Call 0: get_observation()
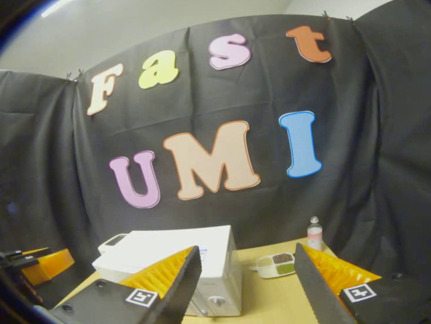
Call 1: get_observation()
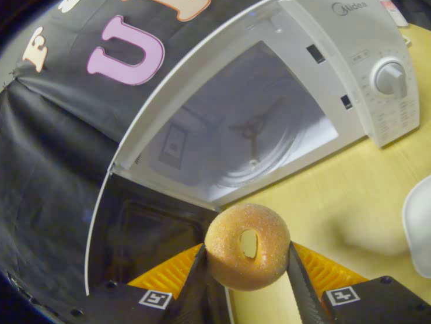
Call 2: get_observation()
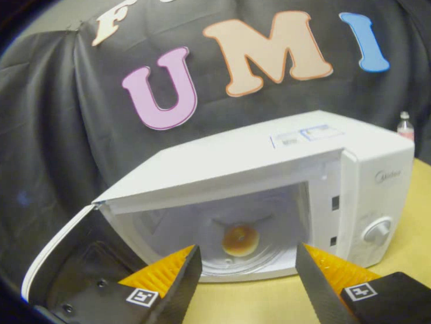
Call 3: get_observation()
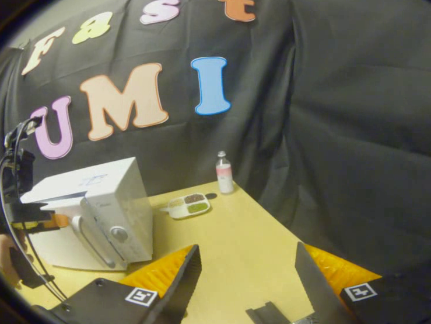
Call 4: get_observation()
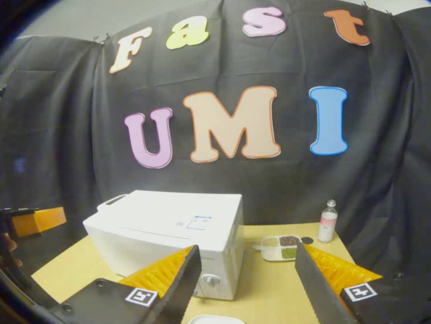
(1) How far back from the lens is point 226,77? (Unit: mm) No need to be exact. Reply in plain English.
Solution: The distance between the lens and point 226,77 is 687 mm.
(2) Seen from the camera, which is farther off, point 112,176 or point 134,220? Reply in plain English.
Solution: In this photo, of point 112,176 and point 134,220, the more distant one is point 112,176.
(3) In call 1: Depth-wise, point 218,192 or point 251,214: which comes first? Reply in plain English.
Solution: Of point 218,192 and point 251,214, the one in front from the camera's view is point 251,214.
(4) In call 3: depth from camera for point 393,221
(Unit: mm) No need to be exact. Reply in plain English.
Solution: From the lens, point 393,221 is about 442 mm away.
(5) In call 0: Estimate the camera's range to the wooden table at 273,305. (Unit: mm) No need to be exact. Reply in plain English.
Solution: The camera's distance to the wooden table at 273,305 comes out to 397 mm.
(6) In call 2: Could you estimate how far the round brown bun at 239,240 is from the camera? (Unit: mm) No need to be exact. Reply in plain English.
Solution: Looking through the camera, the round brown bun at 239,240 is about 341 mm away.
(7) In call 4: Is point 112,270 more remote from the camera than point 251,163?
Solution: Nope.
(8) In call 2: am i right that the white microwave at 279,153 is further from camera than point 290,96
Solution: Nope.
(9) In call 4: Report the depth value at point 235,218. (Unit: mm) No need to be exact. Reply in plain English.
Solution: From the lens, point 235,218 is about 458 mm away.
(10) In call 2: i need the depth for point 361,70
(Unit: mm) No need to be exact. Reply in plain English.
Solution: The range from the camera to point 361,70 is 433 mm.
